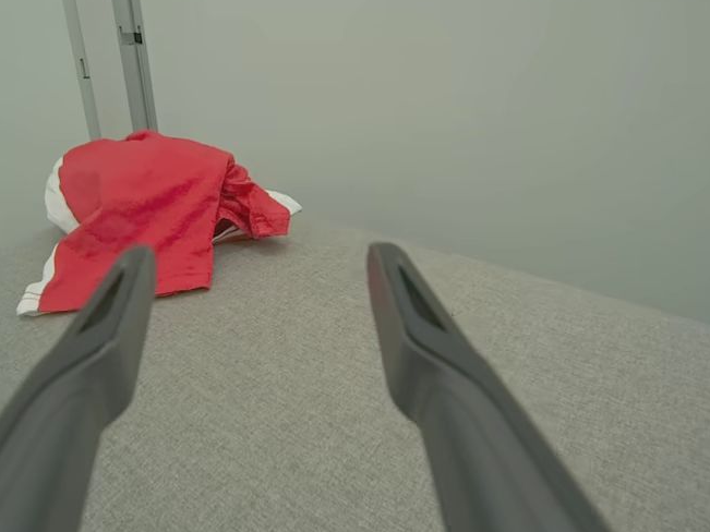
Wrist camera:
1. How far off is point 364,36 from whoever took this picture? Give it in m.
0.733
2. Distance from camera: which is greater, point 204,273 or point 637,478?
point 204,273
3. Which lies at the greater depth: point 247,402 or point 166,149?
point 166,149
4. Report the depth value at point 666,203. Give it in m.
0.655
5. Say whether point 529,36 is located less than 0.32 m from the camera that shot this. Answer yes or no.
No
